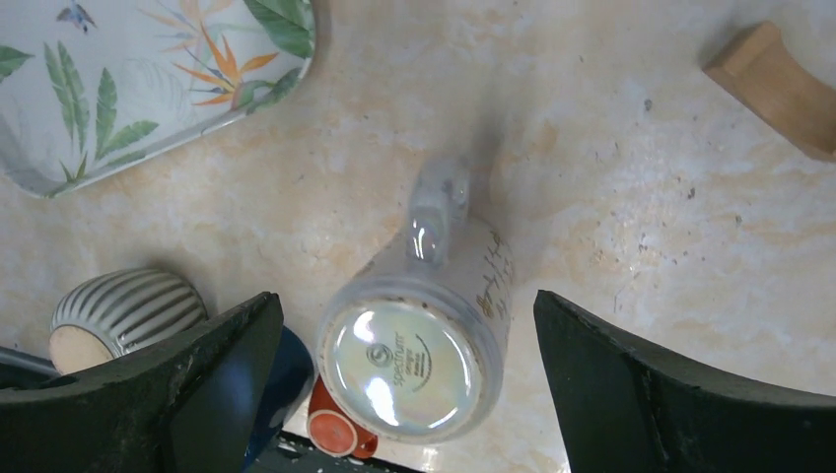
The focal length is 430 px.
The axial distance from the jaws to the mug at pixel 416,320 is 6 millimeters.
Measured along the approach axis, the fingertips are short of the leaf-print tray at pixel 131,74 by 206 millimeters.
To line the gripper up with the leaf-print tray, it needs to move 202 millimeters to the left.
